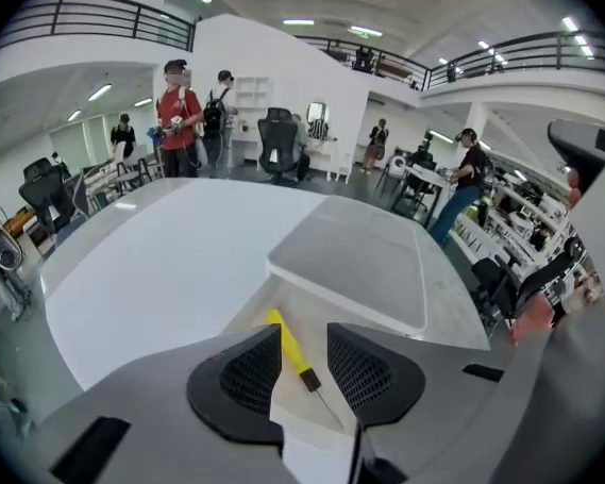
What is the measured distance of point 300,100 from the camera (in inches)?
98.23

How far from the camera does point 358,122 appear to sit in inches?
104.16

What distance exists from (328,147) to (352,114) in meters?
0.870

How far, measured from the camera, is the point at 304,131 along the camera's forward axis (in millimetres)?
1891

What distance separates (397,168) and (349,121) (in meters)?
1.293

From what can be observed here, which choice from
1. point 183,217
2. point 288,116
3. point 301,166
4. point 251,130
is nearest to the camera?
point 183,217

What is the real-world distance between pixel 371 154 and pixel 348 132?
1.614 m

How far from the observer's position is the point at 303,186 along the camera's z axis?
8.452ft

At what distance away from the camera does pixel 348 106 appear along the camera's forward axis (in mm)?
2497

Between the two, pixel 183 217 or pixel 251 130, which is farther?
pixel 251 130

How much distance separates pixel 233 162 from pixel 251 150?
53.2 centimetres

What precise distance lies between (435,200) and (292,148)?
6.735 feet

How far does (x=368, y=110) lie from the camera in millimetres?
4004

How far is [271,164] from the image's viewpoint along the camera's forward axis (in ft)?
6.425

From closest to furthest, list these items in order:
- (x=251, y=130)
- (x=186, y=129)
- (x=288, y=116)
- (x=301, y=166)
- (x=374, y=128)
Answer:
(x=186, y=129) < (x=288, y=116) < (x=301, y=166) < (x=251, y=130) < (x=374, y=128)

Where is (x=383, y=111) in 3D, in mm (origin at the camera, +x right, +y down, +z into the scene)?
(2541, -4139, 3960)

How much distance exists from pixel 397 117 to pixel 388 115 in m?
0.313

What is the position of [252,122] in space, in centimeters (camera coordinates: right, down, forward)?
(-100.9, -243.3, 277.6)

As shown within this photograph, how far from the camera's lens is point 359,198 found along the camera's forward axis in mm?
2671

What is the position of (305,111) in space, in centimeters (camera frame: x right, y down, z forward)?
(6.5, -252.2, 261.5)

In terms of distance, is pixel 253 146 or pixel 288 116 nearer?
pixel 288 116

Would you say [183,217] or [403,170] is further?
[403,170]

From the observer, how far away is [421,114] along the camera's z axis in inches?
149.19
